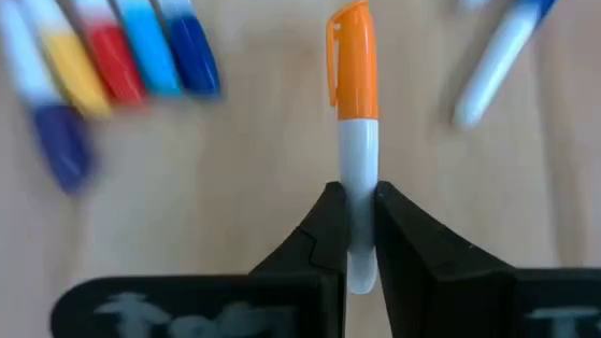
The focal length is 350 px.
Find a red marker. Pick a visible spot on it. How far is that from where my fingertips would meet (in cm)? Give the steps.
Where the fingertips would meet: at (365, 202), depth ~ 10.9 cm
Red marker: at (105, 36), depth ~ 13.5 cm
Ahead = object depth - fingertip depth = 13.5 - 10.9 = 2.6 cm
Right of the fingertips ~ -9.9 cm
Down from the fingertips ~ -6.0 cm
Straight-line distance = sqrt(ahead**2 + right**2 + down**2) = sqrt(2.6**2 + (-9.9)**2 + (-6.0)**2) = 11.9 cm
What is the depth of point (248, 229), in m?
0.131
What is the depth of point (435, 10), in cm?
14.6
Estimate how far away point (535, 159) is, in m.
0.135
